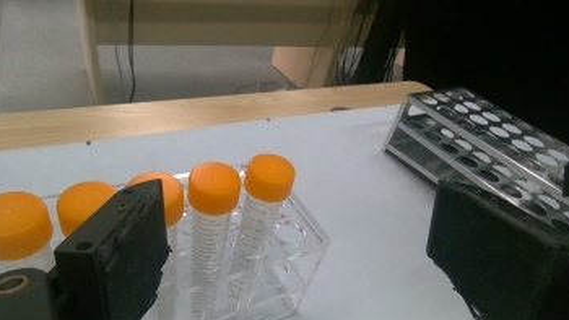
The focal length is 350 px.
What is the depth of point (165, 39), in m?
1.424
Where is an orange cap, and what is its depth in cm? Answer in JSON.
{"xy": [12, 228], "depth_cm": 10.6}
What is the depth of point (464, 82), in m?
1.237
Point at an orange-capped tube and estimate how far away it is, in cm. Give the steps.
Location: (85, 195)
Edges: (59, 219), (101, 181)
Apparent size = √((101 - 59)² + (219 - 181)²) = 57 px
True size ≈ 1.9 cm
Distance = focal length · true size / apparent size = 350 · 1.9 / 57 = 11.7 cm
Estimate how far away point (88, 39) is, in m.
1.357
